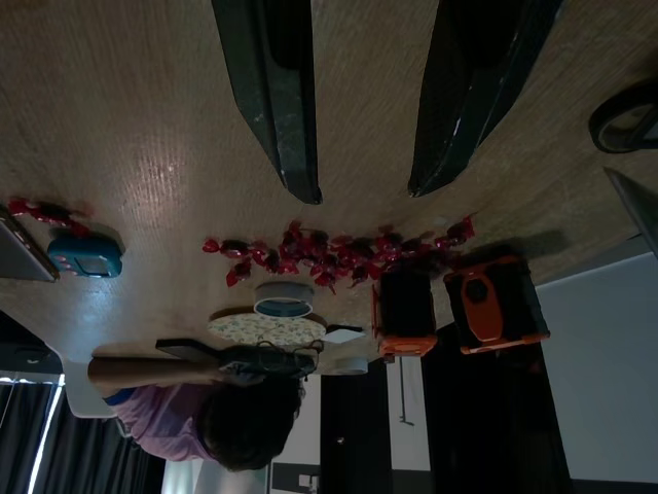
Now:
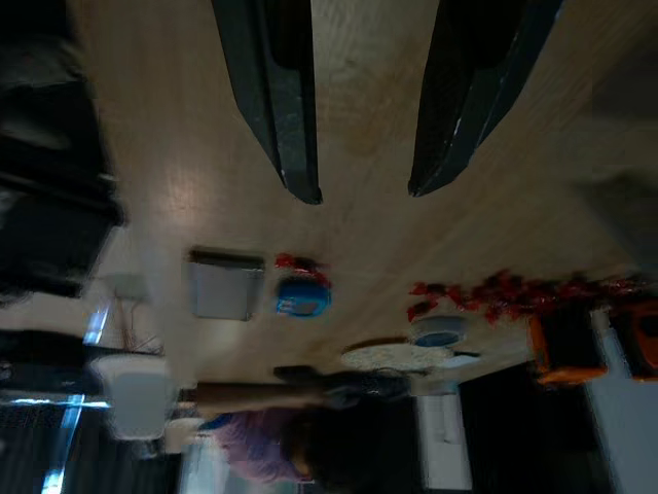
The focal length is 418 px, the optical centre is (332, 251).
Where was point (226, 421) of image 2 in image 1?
[127, 397]
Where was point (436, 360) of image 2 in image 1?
[315, 334]
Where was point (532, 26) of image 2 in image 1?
on the gripper
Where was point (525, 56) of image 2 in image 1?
on the gripper
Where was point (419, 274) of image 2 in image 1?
[200, 227]
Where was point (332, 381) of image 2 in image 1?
[225, 356]
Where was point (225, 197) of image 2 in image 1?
out of view
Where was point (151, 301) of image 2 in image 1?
out of view
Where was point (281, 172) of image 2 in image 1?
on the gripper
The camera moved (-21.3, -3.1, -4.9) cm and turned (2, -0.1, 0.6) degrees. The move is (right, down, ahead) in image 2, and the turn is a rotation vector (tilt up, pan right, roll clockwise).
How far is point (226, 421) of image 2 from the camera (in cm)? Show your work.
Same point in image 1: (127, 397)
Lens distortion: small
Corrected for the turn = (127, 397) rotated by (-2, 0.1, -0.6) degrees = (127, 416)
Shift in x = 127 - 226 = -99 px
Pixels from centre = 127 - 332 = -205 px
Depth = (focal length · move right - pixels from centre · move ahead) / shift = (418 · (-21.3) - (-205) · (-4.9)) / (-99) = (-8903.4 - 1004.5) / (-99) = -9907.9 / (-99) = 100.1 cm
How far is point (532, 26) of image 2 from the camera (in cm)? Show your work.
Same point in image 1: it moves with the camera, so can't triangulate
Depth ≈ 6.2 cm
